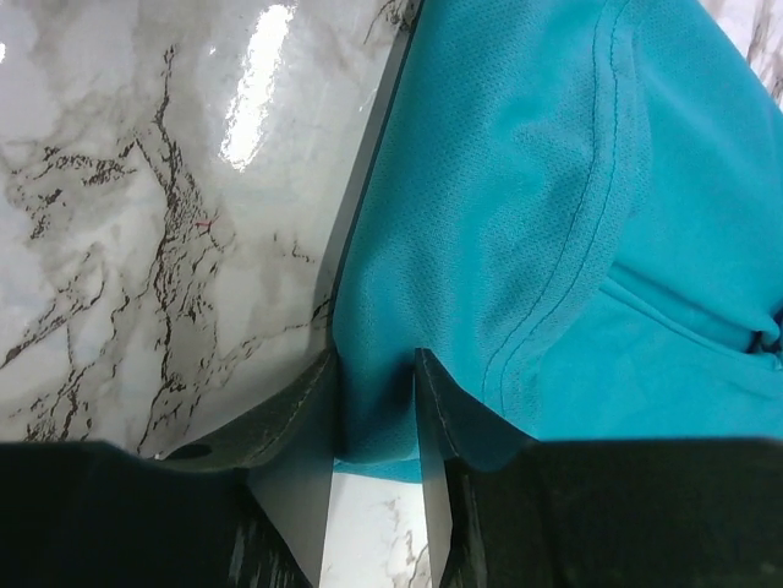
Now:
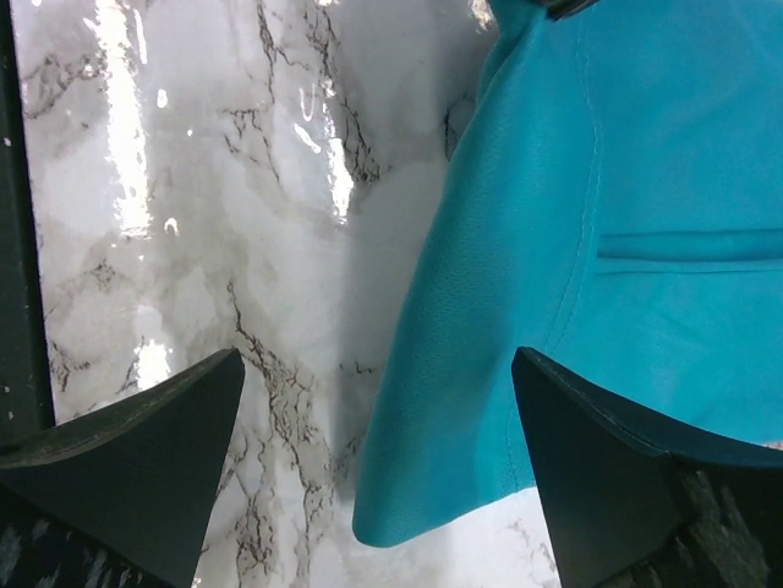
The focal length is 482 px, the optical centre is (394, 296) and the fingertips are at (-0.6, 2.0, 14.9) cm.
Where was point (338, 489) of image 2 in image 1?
[207, 398]
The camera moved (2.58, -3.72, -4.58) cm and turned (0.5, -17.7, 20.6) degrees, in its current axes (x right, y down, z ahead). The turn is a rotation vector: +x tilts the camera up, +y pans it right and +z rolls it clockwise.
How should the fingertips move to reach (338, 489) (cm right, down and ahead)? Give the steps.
Match in image 1: (207, 398)
Lens distortion: small
Corrected for the turn = (207, 398) rotated by (-0.5, 17.7, -20.6) degrees = (406, 427)
Parallax in x = 406 - 338 = 68 px
Pixels from centre = 406 - 394 = 12 px
Depth = (focal length · move right - pixels from centre · move ahead) / parallax = (482 · 2.58 - 12 · (-4.58)) / 68 = (1243.56 - (-54.96)) / 68 = 1298.52 / 68 = 19.1 cm
Right of the camera = (x - centre x) · depth / focal length = (338 - 394) · 19.1 / 482 = -2.2 cm
Down from the camera = (y - centre y) · depth / focal length = (489 - 296) · 19.1 / 482 = 7.6 cm
Offset = (right, down, depth) - fingertips = (-2.2, 7.6, 19.1) - (-0.6, 2.0, 14.9) = (-1.6, 5.6, 4.2) cm
Would closing now pinch that exact spot? no
